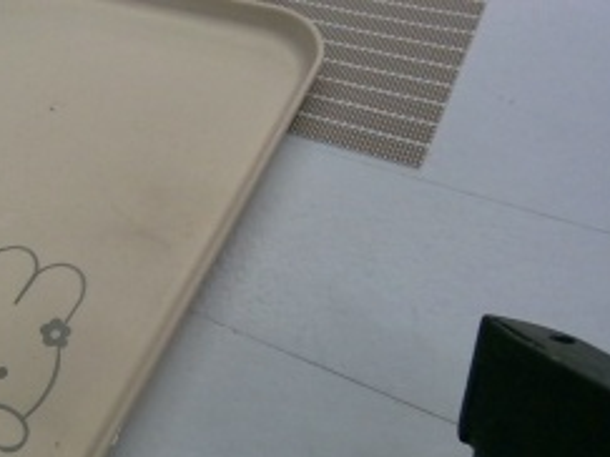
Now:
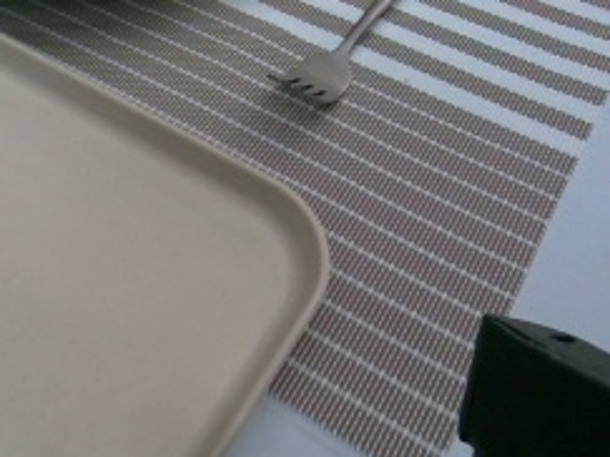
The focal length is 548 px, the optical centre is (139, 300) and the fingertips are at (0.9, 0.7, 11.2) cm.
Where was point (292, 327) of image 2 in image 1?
[297, 95]
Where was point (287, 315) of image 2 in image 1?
[295, 89]
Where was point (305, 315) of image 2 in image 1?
[305, 85]
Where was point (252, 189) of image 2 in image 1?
[259, 19]
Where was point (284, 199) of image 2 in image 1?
[282, 15]
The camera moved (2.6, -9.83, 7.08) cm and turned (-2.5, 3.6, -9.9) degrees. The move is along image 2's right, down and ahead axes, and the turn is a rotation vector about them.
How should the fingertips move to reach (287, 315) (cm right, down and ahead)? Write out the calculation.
In image 1: (295, 89)
Lens distortion: small
With the camera's turn undone = (295, 89) rotated by (2.5, -3.6, 9.9) degrees = (297, 92)
Shift in y = 92 − 315 = -223 px
Pixels from centre = 92 − 300 = -208 px
Depth = (focal length × move down − pixels from centre × move ahead) ÷ shift = (548 × (-9.83) − (-208) × 7.08) ÷ (-223) = (-5386.84 − (-1472.64)) ÷ (-223) = -3914.2 ÷ (-223) = 17.6 cm
Right of the camera = (x − centre x) × depth ÷ focal length = (287 − 139) × 17.6 ÷ 548 = 4.8 cm
Down from the camera = (y − centre y) × depth ÷ focal length = (315 − 300) × 17.6 ÷ 548 = 0.5 cm
Offset = (right, down, depth) − fingertips = (4.8, 0.5, 17.6) − (0.9, 0.7, 11.2) = (3.9, -0.2, 6.4) cm
Would the fingertips close on that exact spot? no
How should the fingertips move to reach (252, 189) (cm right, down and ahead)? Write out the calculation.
In image 1: (259, 19)
Lens distortion: small
With the camera's turn undone = (259, 19) rotated by (2.5, -3.6, 9.9) degrees = (275, 15)
Shift in y = 15 − 189 = -174 px
Pixels from centre = 15 − 300 = -285 px
Depth = (focal length × move down − pixels from centre × move ahead) ÷ shift = (548 × (-9.83) − (-285) × 7.08) ÷ (-174) = (-5386.84 − (-2017.8)) ÷ (-174) = -3369.04 ÷ (-174) = 19.4 cm
Right of the camera = (x − centre x) × depth ÷ focal length = (252 − 139) × 19.4 ÷ 548 = 4.0 cm
Down from the camera = (y − centre y) × depth ÷ focal length = (189 − 300) × 19.4 ÷ 548 = -3.9 cm
Offset = (right, down, depth) − fingertips = (4.0, -3.9, 19.4) − (0.9, 0.7, 11.2) = (3.1, -4.6, 8.2) cm
Would the fingertips close on that exact spot? no
